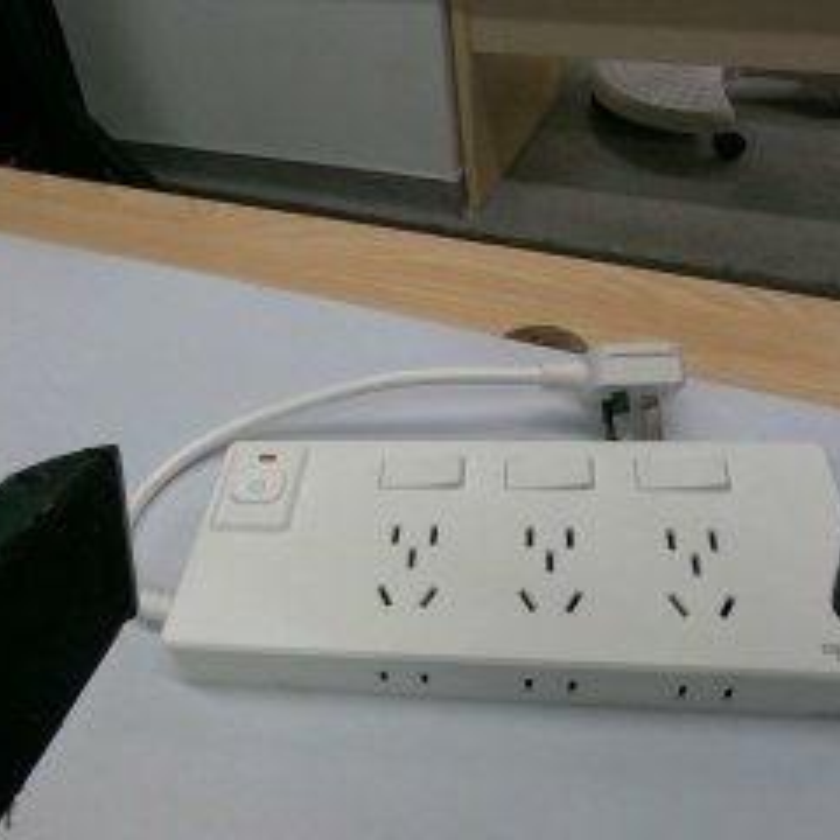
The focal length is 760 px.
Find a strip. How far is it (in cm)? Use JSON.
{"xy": [533, 568], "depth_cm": 23.7}
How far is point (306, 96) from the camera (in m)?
1.580
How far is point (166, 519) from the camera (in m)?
0.300
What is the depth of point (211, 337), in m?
0.382
